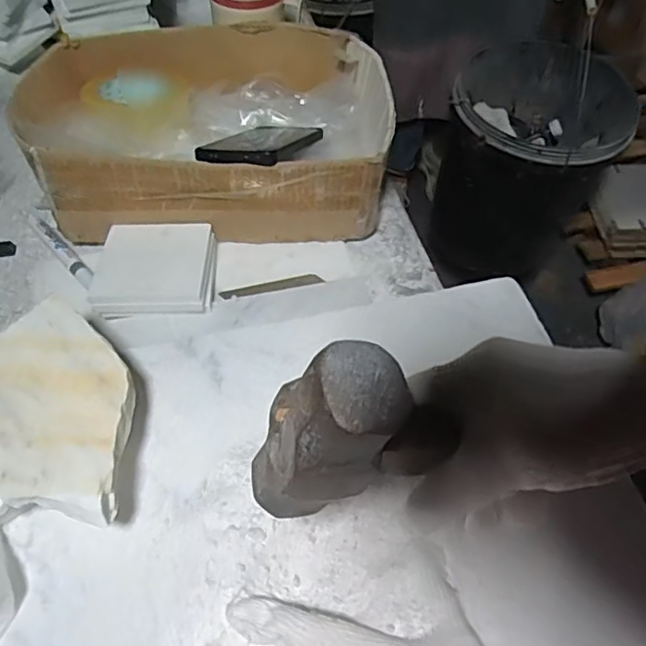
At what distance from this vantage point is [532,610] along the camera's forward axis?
36.9 centimetres

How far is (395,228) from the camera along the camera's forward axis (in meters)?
0.62

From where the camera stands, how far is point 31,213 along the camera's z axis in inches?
24.11

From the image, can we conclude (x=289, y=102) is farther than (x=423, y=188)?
No

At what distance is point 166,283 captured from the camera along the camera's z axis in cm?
51.2

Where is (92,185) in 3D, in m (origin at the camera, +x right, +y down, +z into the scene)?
(-0.214, -0.128, 0.524)

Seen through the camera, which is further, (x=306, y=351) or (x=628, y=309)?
(x=628, y=309)

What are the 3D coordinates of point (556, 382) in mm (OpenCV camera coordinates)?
(98, 25, 243)

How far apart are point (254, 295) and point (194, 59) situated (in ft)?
1.03

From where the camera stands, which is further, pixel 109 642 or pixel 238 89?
pixel 238 89

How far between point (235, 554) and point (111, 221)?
0.35 meters

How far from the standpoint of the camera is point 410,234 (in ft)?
2.04

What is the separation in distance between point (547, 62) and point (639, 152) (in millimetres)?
813

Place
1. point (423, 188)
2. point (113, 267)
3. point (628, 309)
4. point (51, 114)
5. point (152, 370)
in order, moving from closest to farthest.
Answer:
point (152, 370) → point (113, 267) → point (51, 114) → point (628, 309) → point (423, 188)

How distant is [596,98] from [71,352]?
1097 millimetres

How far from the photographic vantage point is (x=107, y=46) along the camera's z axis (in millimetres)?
626

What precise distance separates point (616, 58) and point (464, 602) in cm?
167.8

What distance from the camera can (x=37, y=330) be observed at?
41.3cm

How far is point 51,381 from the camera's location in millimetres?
388

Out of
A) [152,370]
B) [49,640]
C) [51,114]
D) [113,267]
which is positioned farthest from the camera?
[51,114]

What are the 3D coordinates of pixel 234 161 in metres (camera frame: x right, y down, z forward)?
(-0.078, -0.143, 0.505)

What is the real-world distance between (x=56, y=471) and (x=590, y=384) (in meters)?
0.30

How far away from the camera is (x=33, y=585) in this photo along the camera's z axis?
14.30 inches
